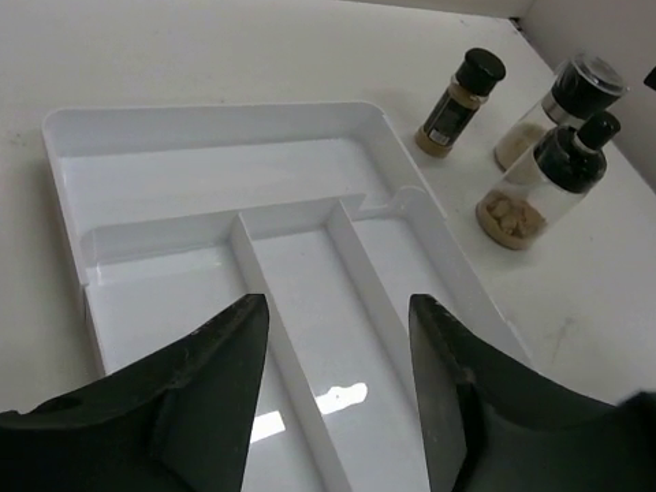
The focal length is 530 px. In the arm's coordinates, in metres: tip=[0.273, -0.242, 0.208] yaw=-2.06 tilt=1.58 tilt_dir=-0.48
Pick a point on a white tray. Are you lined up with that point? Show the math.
White tray: pixel (358, 242)
Spot straight below the gripper: (209, 489)
Gap right in the picture ≈ 0.072 m
Gap up in the picture ≈ 0.169 m
Picture right, in the arm's axes = (cos(yaw), sin(yaw)) = (cos(-2.06), sin(-2.06)) = (-0.470, -0.883)
Picture up, in the arm's axes = (-sin(yaw), cos(yaw)) = (0.883, -0.470)
Move = gap right × picture right + gap up × picture up = 0.072 × (-0.470, -0.883) + 0.169 × (0.883, -0.470) = (0.115, -0.143) m
Target = tip + move = (0.273, -0.242) + (0.115, -0.143) = (0.388, -0.385) m
Distance to move = √(0.115² + (-0.143)²) = 0.184 m
Lined up (within 0.02 m)? 0.184 ≥ 0.02, so no
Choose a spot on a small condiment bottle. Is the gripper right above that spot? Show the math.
Small condiment bottle: pixel (477, 75)
Spot straight below the gripper: (209, 489)
Gap right in the picture ≈ 0.155 m
Gap up in the picture ≈ 0.330 m
Picture right, in the arm's axes = (cos(yaw), sin(yaw)) = (cos(-2.06), sin(-2.06)) = (-0.470, -0.883)
Picture up, in the arm's axes = (-sin(yaw), cos(yaw)) = (0.883, -0.470)
Move = gap right × picture right + gap up × picture up = 0.155 × (-0.470, -0.883) + 0.330 × (0.883, -0.470) = (0.219, -0.292) m
Target = tip + move = (0.273, -0.242) + (0.219, -0.292) = (0.492, -0.534) m
Distance to move = √(0.219² + (-0.292)²) = 0.365 m
Lined up (within 0.02 m)? 0.365 ≥ 0.02, so no
